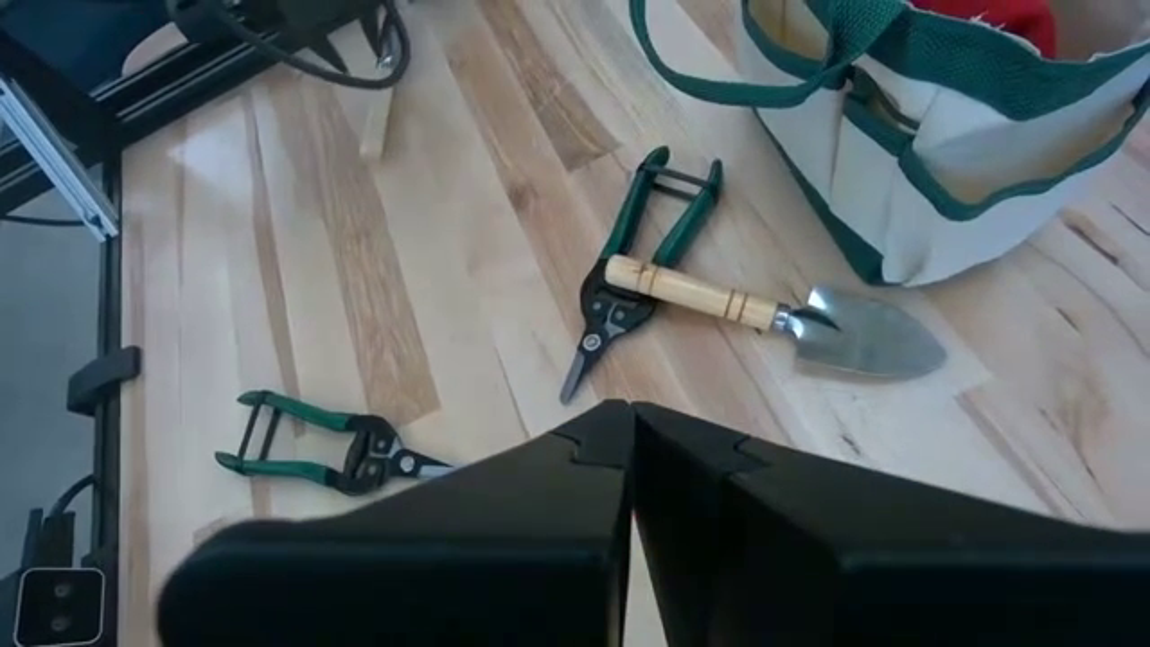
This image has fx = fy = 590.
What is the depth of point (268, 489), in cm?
35.6
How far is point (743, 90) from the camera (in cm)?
21.7
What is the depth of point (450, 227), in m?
0.403
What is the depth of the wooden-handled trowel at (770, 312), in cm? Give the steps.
Physical span ≈ 17.4 cm
Opposite edges: (605, 271), (943, 356)
Apparent span = √((943 - 605)² + (356 - 271)²) = 349 px
Distance from the camera = focal length · physical span / apparent span = 590 · 17.4 / 349 = 29.4 cm
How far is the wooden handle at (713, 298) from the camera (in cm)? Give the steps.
Physical span ≈ 9.2 cm
Opposite edges: (606, 266), (773, 317)
Apparent span = √((773 - 606)² + (317 - 266)²) = 175 px
Distance from the camera = focal length · physical span / apparent span = 590 · 9.2 / 175 = 31.0 cm
